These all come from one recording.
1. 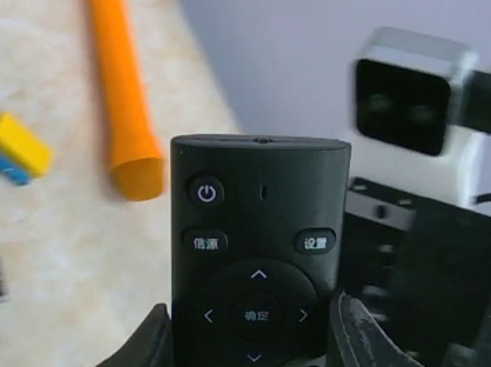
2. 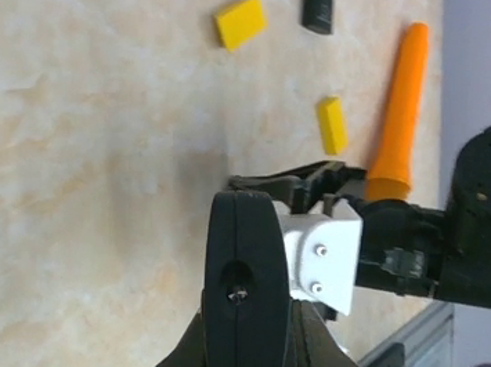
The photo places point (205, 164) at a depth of 44 centimeters.
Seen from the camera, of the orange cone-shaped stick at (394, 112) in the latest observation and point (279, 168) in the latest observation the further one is the orange cone-shaped stick at (394, 112) in the latest observation.
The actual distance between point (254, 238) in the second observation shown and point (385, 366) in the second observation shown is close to 68 centimeters.
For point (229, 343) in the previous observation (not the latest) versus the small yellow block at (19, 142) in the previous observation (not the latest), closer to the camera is point (229, 343) in the previous observation (not the latest).
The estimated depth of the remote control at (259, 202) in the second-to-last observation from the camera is 13 centimeters.
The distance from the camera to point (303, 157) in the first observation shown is 13 centimeters.
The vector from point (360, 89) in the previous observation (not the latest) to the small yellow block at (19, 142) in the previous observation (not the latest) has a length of 30 centimeters.
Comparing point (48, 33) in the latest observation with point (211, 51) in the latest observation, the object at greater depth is point (211, 51) in the latest observation.
